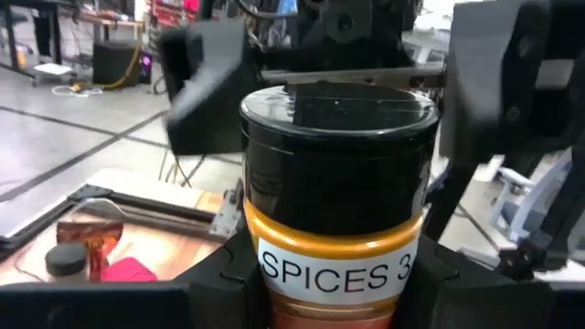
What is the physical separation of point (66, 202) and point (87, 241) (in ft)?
0.843

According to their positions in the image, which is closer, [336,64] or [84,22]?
[336,64]

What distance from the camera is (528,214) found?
1.775 meters

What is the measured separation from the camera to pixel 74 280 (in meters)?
0.373

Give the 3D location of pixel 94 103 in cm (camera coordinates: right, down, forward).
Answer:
(-241.9, -76.5, 353.7)

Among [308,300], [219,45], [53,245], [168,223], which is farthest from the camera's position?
[168,223]

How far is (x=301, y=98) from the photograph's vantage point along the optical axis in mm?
67

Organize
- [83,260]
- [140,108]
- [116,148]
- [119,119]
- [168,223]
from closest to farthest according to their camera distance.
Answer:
[83,260] < [168,223] < [116,148] < [119,119] < [140,108]

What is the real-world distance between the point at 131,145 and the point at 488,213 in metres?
3.842

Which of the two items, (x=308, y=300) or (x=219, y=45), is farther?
(x=219, y=45)

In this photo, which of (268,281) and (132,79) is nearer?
(268,281)

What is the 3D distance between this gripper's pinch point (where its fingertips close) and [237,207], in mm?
612

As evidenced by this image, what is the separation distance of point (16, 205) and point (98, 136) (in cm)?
120.0

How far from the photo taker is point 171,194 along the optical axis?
2.362 ft

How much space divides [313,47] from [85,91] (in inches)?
182.49

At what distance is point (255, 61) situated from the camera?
135 millimetres

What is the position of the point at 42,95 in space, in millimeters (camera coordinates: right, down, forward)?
(-2918, -828, 3380)

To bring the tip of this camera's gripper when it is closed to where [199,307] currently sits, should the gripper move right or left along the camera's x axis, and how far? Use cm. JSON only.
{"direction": "left", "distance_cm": 2.2}

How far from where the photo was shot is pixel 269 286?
2.63 inches

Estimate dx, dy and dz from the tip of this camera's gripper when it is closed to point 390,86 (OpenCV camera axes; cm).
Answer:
(3.3, -5.5, 2.2)

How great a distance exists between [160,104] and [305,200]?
452.6cm

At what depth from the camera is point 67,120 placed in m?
2.974

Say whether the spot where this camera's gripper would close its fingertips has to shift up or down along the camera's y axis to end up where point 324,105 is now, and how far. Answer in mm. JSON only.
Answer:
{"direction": "up", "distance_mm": 32}

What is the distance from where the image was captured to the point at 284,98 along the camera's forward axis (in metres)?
0.067

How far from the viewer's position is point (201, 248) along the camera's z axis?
1.946 feet

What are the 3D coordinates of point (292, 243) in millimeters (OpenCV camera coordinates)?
(-1, 15, 57)

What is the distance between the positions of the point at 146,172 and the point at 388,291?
2.751 metres
